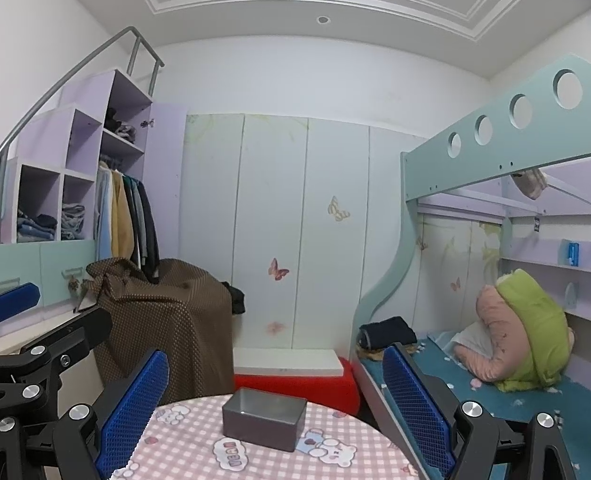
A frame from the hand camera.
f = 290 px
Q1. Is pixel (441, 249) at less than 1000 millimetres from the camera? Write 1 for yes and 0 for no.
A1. 0

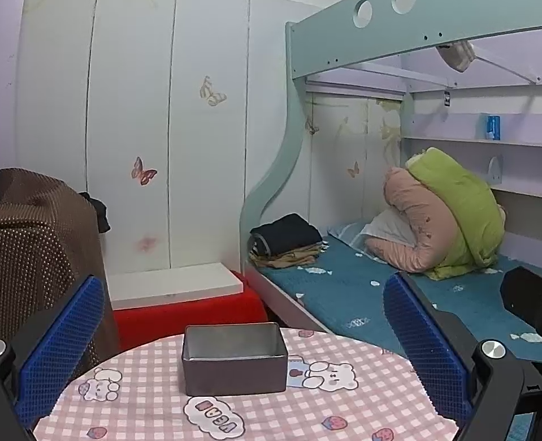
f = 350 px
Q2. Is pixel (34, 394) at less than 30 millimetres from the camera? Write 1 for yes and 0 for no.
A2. 0

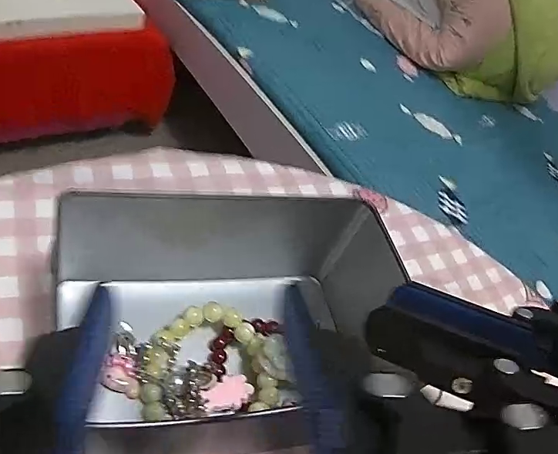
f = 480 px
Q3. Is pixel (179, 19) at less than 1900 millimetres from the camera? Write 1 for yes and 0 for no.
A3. 1

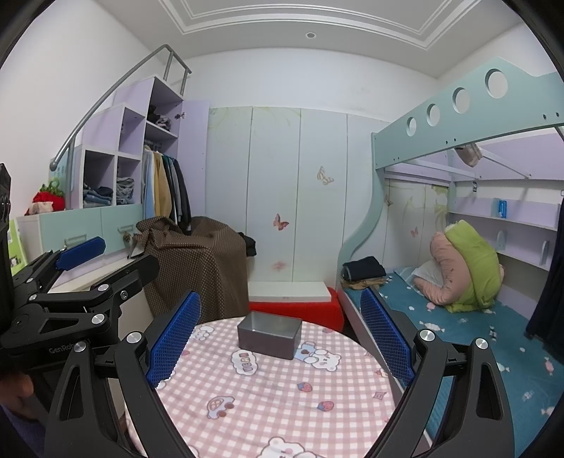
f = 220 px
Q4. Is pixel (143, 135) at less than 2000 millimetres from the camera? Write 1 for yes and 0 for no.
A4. 1

